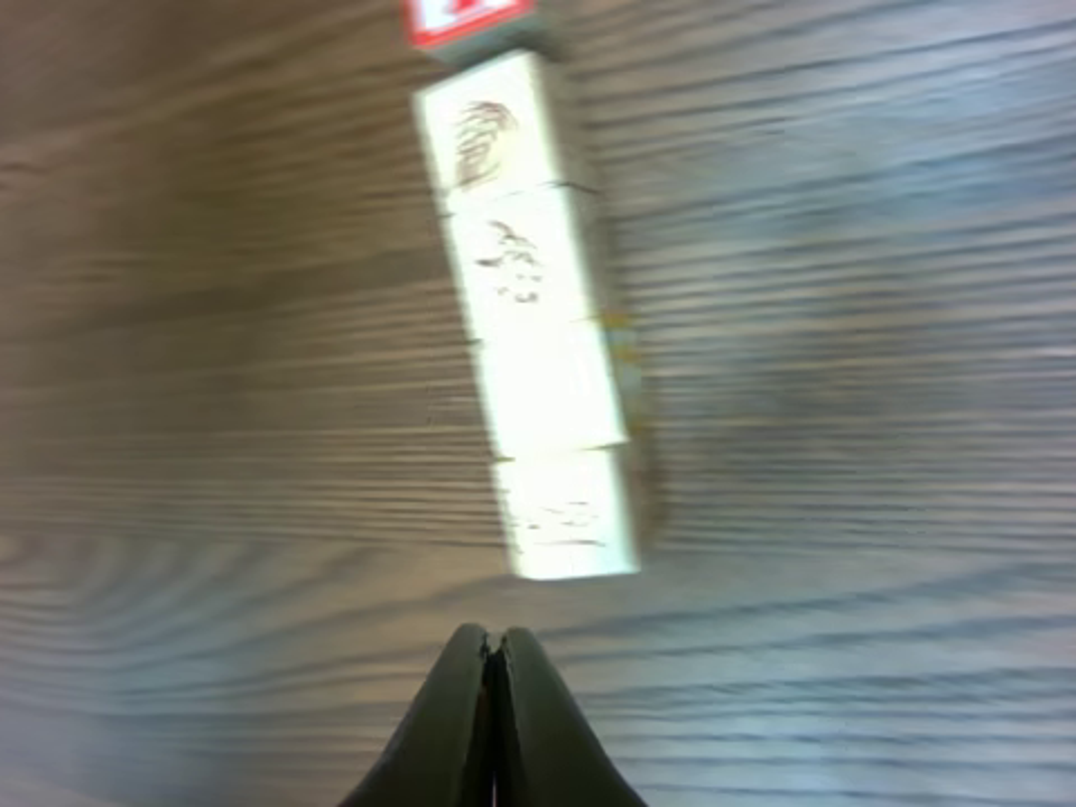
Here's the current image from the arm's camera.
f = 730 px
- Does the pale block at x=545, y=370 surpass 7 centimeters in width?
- no
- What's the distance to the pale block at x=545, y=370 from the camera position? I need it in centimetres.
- 17.0 centimeters
